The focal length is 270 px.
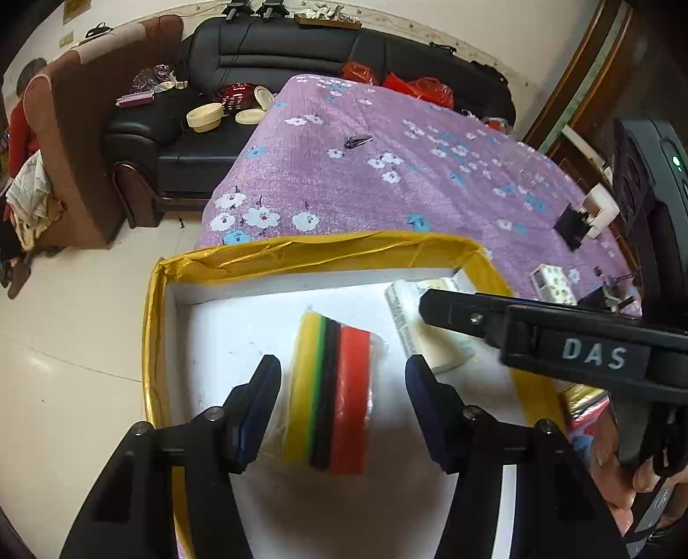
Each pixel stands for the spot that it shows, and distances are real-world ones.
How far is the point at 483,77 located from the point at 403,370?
1682 millimetres

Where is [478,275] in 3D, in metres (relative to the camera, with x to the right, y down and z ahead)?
(0.108, -0.004, 0.199)

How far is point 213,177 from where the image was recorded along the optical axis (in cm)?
85.0

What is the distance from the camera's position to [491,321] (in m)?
0.099

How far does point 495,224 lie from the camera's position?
295 mm

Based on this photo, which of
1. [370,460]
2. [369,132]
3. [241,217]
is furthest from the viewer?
[369,132]

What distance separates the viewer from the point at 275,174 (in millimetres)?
235

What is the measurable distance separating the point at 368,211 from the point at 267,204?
0.090 metres

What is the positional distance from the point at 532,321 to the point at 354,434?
0.097 m

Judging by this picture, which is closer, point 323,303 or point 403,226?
point 323,303

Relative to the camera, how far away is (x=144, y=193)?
873 millimetres

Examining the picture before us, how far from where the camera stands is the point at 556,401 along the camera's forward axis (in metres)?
0.136

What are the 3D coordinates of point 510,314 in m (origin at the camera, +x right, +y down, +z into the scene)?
(0.053, 0.011, 0.074)

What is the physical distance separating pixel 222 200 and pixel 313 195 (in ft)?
0.264

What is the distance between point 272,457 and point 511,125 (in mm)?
1889

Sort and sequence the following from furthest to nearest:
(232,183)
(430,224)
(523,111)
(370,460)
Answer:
(523,111) → (430,224) → (232,183) → (370,460)

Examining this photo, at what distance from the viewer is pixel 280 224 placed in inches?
7.92

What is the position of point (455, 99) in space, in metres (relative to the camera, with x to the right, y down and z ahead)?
(0.592, -0.969, 1.110)

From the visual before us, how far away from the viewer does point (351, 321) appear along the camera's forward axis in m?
0.172

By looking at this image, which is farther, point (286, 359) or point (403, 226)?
point (403, 226)

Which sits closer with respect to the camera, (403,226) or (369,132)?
(403,226)

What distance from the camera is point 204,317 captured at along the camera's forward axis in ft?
0.473

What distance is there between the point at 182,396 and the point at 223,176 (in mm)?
923
